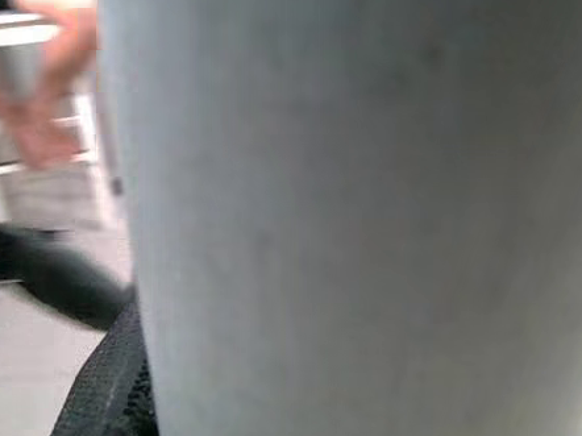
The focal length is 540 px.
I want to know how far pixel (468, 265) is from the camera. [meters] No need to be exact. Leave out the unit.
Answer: 0.05
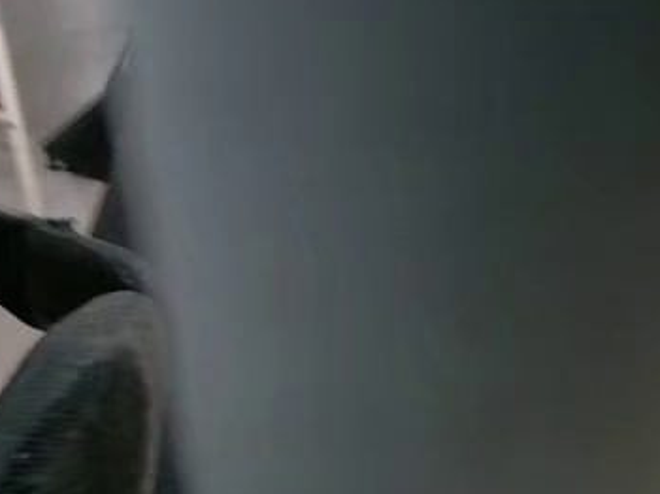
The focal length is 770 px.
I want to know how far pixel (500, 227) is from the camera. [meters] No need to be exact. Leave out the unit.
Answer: 0.05
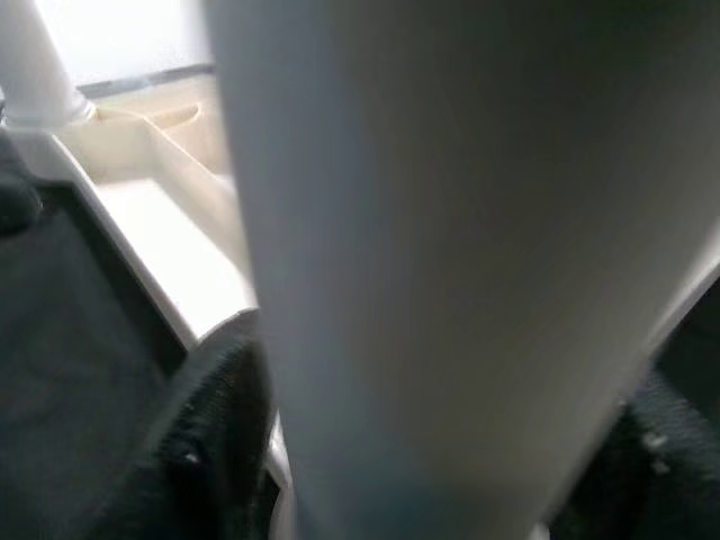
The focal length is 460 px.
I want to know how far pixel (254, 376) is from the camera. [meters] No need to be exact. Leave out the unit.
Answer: 0.08
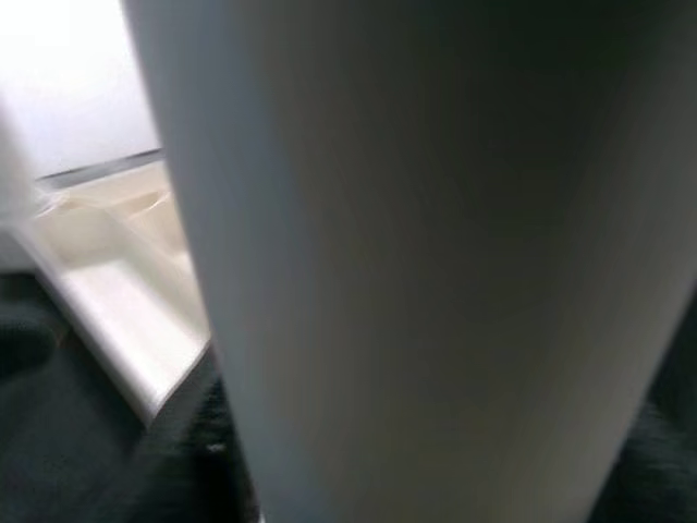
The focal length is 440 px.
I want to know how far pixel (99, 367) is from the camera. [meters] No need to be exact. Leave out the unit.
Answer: 0.26
